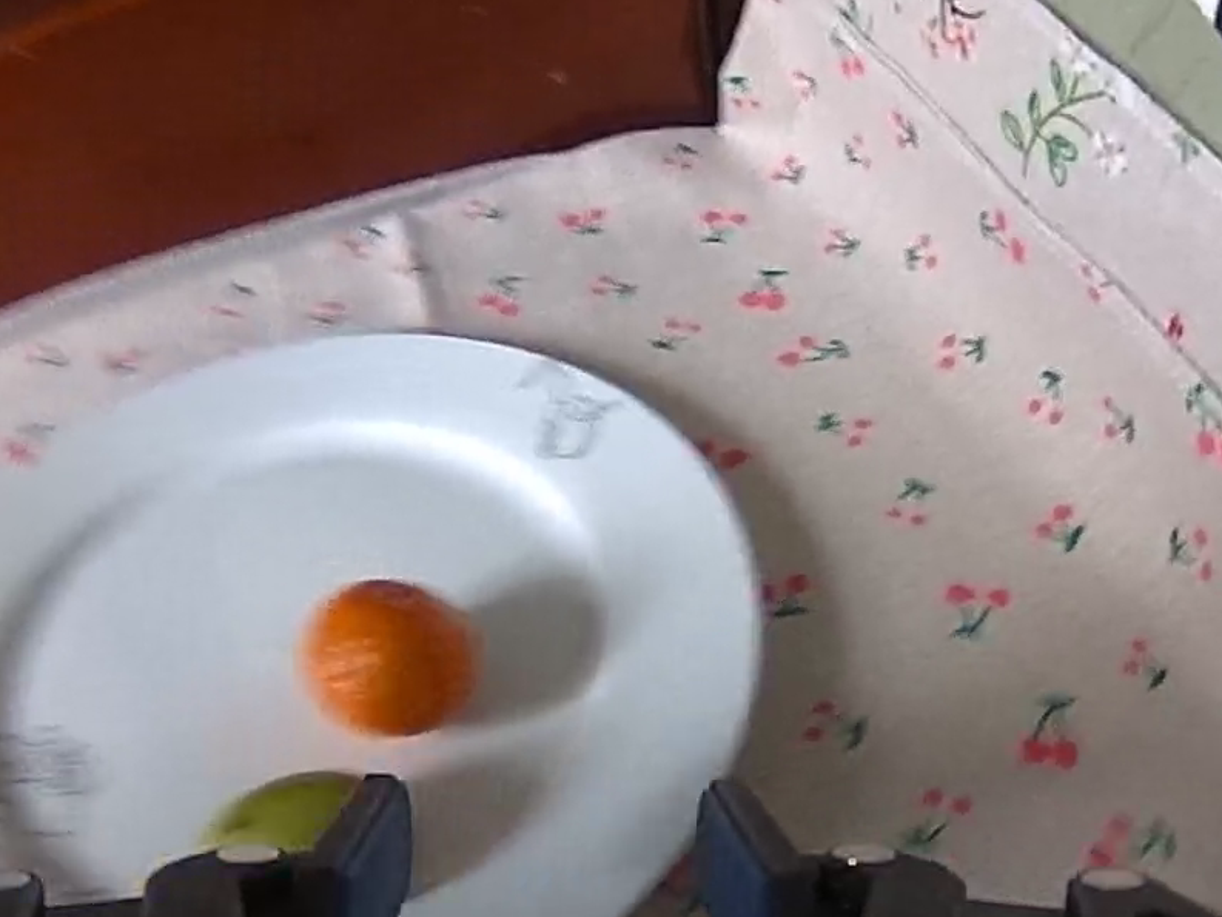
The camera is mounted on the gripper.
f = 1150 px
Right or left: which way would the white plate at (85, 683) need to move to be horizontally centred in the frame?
right
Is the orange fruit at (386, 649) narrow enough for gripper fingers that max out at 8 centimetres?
yes
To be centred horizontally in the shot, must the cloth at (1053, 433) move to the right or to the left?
left
